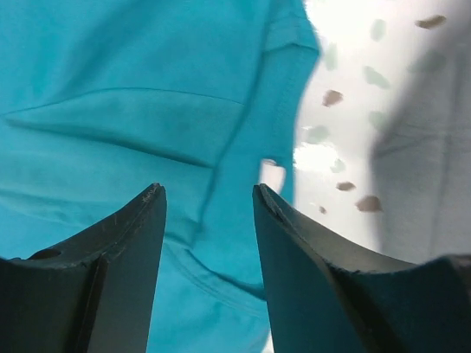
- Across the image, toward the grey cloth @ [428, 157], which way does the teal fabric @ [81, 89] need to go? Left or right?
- Right
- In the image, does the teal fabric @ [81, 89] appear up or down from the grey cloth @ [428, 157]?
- Up
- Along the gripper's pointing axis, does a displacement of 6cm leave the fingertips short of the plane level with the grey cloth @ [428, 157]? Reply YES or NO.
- NO
